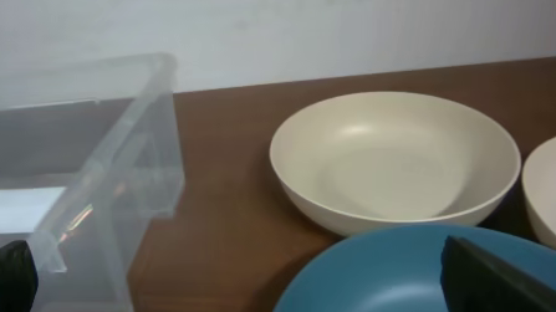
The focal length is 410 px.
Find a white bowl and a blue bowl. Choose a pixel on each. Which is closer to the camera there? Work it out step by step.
White bowl: at (391, 159), depth ≈ 40.3 cm
Blue bowl: at (363, 293), depth ≈ 26.2 cm
Depths: 26.2 < 40.3
Answer: blue bowl
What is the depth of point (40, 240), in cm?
19.2
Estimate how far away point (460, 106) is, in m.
0.380
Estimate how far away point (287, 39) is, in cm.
59.5
